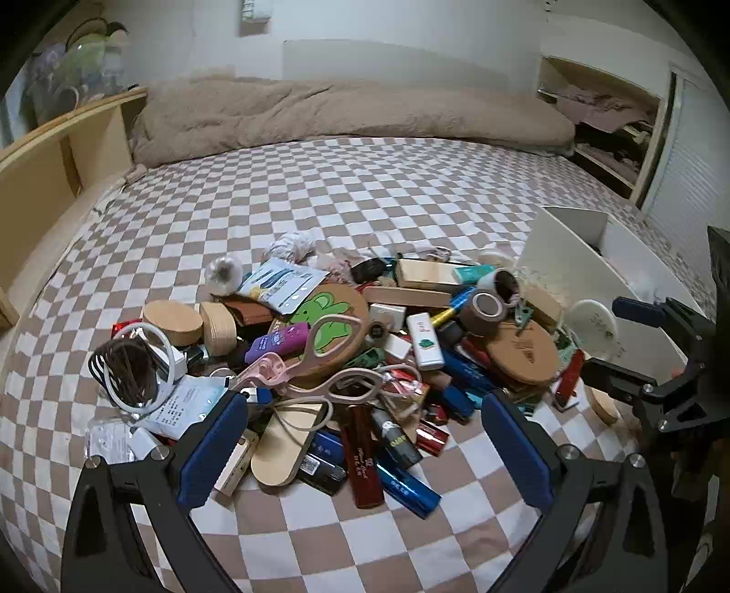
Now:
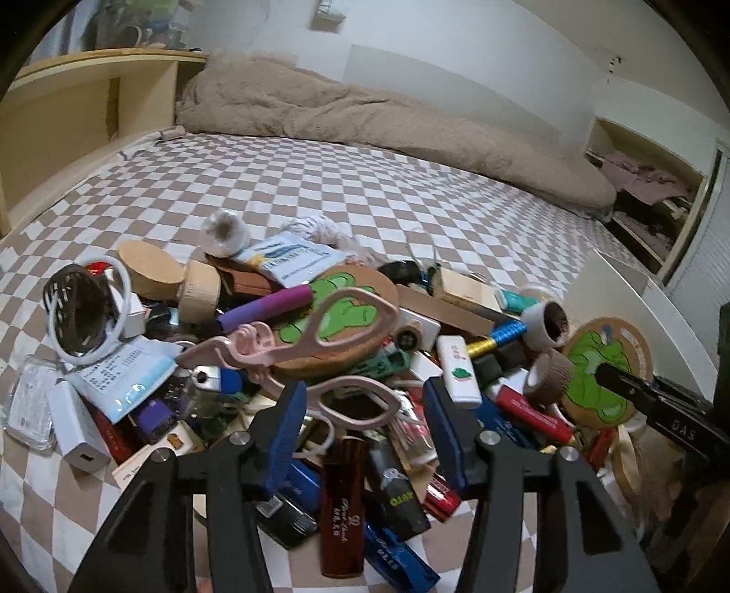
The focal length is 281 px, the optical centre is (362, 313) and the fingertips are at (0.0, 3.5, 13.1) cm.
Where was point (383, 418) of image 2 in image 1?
[373, 391]
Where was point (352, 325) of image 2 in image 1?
[337, 336]
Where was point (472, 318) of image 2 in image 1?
[433, 295]
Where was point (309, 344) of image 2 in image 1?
[311, 358]
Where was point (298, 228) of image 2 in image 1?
[278, 250]
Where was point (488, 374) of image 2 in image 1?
[452, 337]
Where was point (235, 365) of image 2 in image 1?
[265, 387]
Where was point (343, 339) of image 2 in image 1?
[333, 347]
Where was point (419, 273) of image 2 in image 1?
[384, 266]
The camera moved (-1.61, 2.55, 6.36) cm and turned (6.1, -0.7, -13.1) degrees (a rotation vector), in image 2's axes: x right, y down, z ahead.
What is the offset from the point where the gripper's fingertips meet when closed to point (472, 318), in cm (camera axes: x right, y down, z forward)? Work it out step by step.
Same point in image 1: (433, 295)
Lens distortion: too large to triangulate
Depth ≈ 21.2 cm
Right of the camera ≈ 8.8 cm
Down from the camera ≈ 0.4 cm
From the fingertips = (right, down, depth) - fingertips = (8.8, 0.4, 21.2) - (0.0, 3.5, 13.1) = (8.8, -3.1, 8.1) cm
Between the fingers? no
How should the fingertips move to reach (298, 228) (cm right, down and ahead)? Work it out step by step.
Same point in image 1: (278, 250)
Lens distortion: small
With the camera's turn undone = (278, 250) rotated by (-6.1, 0.7, 13.1) degrees = (296, 264)
Shift in y = 264 - 228 = 36 px
Pixels from centre = 264 - 313 = -49 px
Depth = (focal length · move down - pixels from centre · move ahead) / shift = (281 · 2.55 - (-49) · 6.36) / 36 = (716.55 - (-311.64)) / 36 = 1028.19 / 36 = 28.6 cm
Right of the camera ≈ -6.9 cm
Down from the camera ≈ -9.0 cm
From the fingertips = (right, down, depth) - fingertips = (-6.9, -9.0, 28.6) - (0.0, 3.5, 13.1) = (-6.9, -12.5, 15.5) cm
Between the fingers? no
